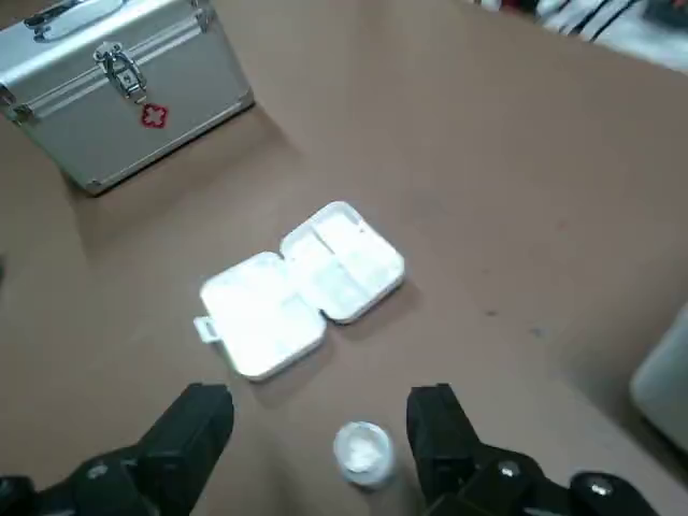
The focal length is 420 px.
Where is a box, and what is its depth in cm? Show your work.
Pixel: (111, 83)
Opposite edges: (20, 126), (222, 28)
Size in the image = √((222 - 20)² + (126 - 28)²) = 225 px
Physical size ≈ 24.1 cm
Distance = focal length × physical size / size in the image = 420 × 24.1 / 225 = 45.0 cm
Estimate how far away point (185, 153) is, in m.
0.537
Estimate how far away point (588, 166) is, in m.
0.375
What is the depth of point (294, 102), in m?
0.547
